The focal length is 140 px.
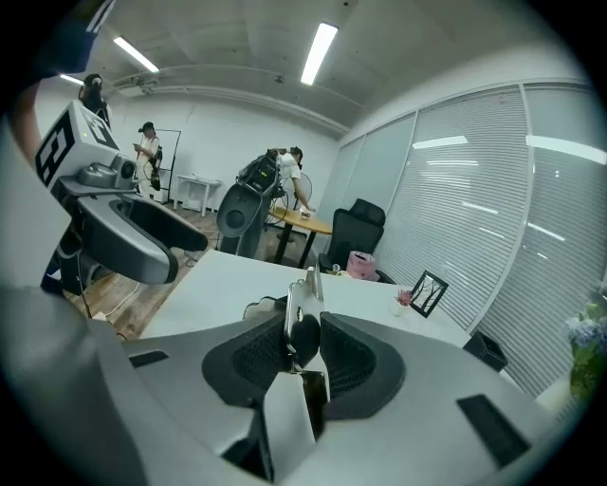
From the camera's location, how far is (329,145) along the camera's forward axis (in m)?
3.032

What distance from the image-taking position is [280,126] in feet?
9.091

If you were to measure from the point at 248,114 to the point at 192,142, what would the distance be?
1.540 m

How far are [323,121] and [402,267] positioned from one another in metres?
3.182

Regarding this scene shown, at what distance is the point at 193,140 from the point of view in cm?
250.7

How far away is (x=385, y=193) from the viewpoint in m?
1.374

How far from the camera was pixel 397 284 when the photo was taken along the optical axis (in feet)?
3.312

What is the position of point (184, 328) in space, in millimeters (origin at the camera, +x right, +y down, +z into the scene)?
(-188, 134, 164)

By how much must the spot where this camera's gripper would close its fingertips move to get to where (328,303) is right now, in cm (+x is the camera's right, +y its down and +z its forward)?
(7.0, 10.9, 25.7)

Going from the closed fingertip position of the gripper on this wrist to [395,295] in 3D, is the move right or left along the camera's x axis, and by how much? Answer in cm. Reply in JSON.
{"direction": "right", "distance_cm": 38.4}

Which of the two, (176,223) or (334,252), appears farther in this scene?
(334,252)

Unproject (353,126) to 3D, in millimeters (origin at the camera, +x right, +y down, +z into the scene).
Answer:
(1014, -2436, 2446)

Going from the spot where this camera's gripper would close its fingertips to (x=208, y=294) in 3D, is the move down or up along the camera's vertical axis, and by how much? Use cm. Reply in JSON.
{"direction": "down", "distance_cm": 5.2}

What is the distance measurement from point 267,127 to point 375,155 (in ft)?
8.410

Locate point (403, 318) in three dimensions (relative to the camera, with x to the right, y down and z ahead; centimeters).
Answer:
(32.2, 24.8, 38.3)

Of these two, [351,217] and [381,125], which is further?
[381,125]

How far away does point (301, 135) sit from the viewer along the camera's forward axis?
9.505 ft

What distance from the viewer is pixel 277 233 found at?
3392mm

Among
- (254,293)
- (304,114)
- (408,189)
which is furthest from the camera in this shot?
(304,114)

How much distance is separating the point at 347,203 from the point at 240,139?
9.346 feet

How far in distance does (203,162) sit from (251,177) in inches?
116.46

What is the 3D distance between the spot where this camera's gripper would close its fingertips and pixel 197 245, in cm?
13.5

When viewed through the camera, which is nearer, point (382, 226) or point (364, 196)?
point (382, 226)

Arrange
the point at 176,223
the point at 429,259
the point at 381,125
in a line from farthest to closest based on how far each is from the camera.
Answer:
the point at 381,125 > the point at 429,259 > the point at 176,223

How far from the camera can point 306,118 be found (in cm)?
254.3

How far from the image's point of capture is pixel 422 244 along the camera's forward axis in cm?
89.0

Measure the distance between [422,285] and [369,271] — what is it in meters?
0.690
